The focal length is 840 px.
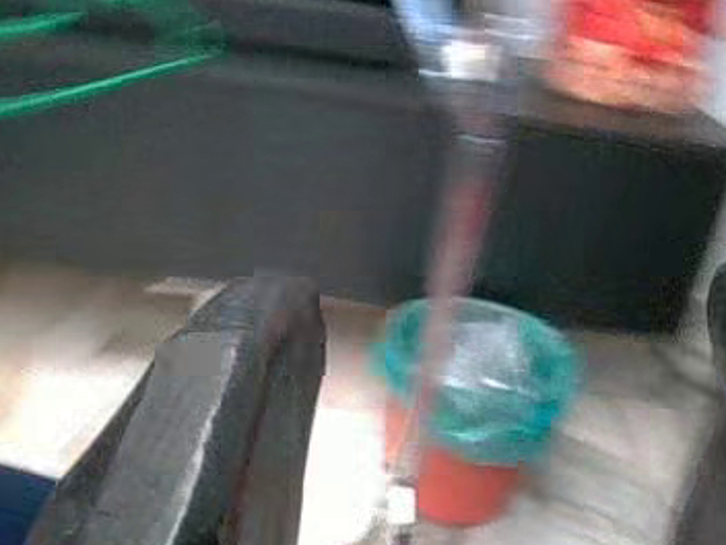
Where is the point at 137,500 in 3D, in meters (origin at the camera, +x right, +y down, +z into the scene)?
(-0.016, 0.016, 0.059)

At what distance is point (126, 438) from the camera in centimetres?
6.4

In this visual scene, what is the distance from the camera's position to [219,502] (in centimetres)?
5.9

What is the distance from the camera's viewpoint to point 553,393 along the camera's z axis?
0.978m

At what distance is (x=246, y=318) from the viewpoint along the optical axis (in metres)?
0.075

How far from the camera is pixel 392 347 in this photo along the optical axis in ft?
3.376

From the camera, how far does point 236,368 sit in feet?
0.223

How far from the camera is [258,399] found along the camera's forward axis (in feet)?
0.221

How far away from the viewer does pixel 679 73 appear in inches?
47.07

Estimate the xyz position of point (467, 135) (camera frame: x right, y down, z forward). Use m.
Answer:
(0.079, -0.102, 0.614)

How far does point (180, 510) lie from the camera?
0.188 ft

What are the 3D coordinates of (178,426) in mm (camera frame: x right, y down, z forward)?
(-14, 12, 63)
